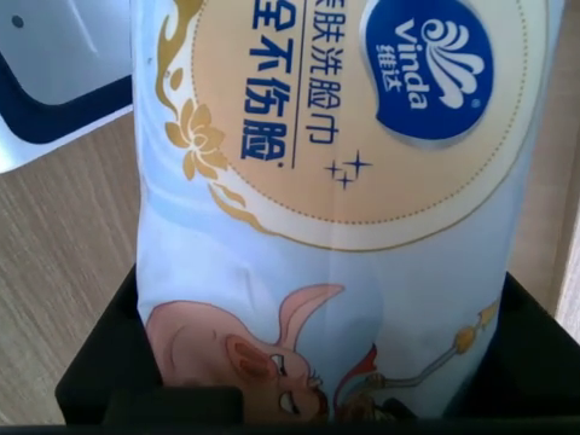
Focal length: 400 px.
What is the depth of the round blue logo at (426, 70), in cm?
6.6
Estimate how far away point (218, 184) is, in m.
0.065
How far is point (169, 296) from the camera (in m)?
0.073
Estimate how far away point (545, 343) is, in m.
0.075
